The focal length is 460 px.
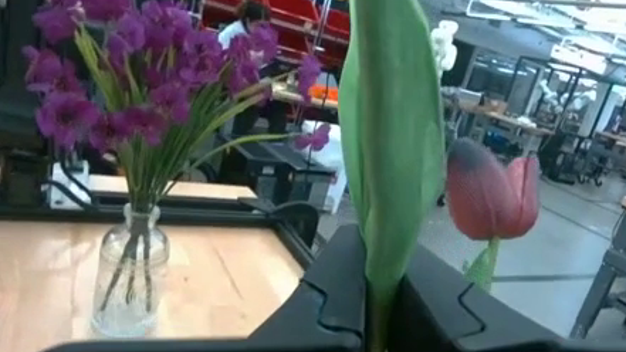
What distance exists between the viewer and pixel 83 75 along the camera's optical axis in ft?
1.01

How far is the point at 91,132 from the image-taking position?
0.959 feet

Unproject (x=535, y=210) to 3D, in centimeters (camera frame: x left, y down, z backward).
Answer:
(-10.1, 1.6, -20.5)

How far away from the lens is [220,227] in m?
0.73

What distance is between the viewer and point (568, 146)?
17.618ft

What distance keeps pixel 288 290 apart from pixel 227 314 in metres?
0.10

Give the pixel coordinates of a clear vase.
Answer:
[134,280]

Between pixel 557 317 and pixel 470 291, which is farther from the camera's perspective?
pixel 557 317

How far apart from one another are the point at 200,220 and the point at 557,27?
5.51m

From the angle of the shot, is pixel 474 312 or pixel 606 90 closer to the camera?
pixel 474 312

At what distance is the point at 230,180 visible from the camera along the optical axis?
2.40 m

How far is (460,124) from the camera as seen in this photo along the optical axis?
418.6 cm

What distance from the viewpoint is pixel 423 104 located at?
7.7cm

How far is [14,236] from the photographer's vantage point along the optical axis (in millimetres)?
573

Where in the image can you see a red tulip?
(494, 192)

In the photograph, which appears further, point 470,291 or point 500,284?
point 500,284

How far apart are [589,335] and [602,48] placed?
13.003 feet

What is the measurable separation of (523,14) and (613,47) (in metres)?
1.05

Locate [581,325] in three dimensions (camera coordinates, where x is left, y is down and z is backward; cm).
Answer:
(-144.1, 80.5, -241.7)
